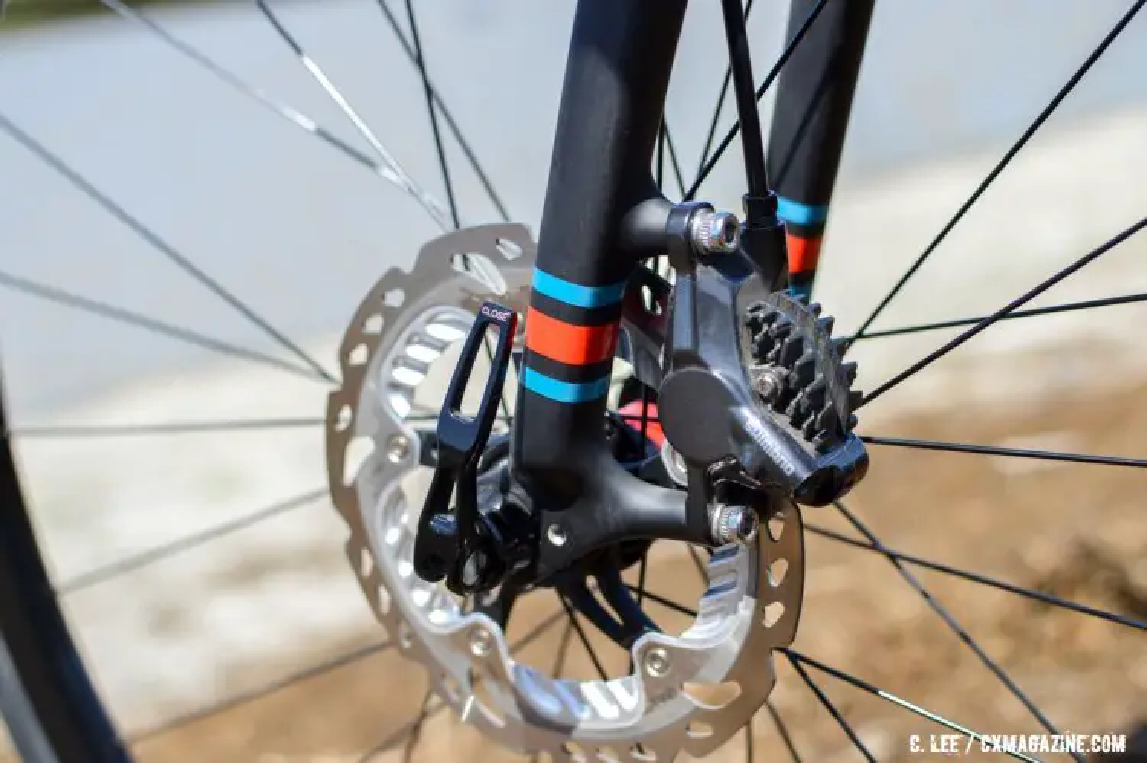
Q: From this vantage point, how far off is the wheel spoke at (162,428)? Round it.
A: ~0.69 meters
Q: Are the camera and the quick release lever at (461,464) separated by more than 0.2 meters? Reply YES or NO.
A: YES
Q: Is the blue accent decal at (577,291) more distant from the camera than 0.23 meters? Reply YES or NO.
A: YES
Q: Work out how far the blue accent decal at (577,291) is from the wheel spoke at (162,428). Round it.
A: ~0.22 meters
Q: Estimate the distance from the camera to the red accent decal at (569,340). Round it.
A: ~0.52 meters
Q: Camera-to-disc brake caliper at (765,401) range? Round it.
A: ~0.49 meters
